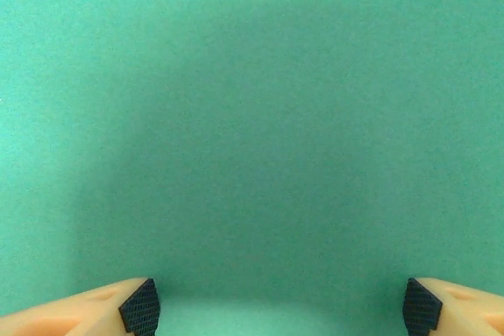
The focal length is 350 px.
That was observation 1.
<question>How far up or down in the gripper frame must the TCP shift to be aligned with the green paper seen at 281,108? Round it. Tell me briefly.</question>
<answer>Roughly 2 in up.</answer>
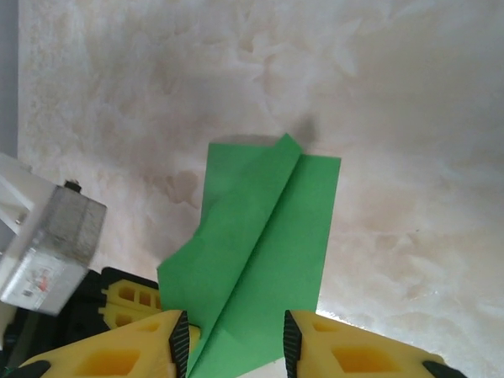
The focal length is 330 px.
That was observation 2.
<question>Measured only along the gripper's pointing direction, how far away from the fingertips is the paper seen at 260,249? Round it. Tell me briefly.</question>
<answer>Approx. 4 in.</answer>
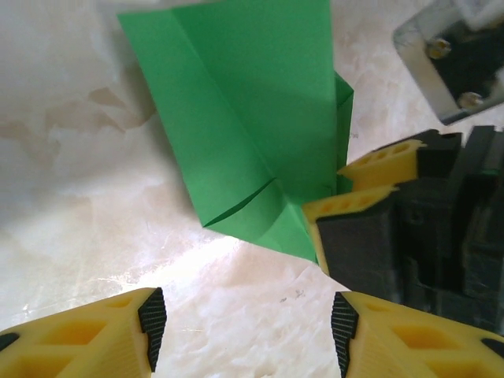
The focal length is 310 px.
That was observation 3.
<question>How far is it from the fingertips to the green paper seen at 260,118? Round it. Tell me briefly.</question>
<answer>Close to 4 in.</answer>
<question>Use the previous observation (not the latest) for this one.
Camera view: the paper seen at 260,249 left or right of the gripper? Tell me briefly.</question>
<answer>Hmm, right.</answer>
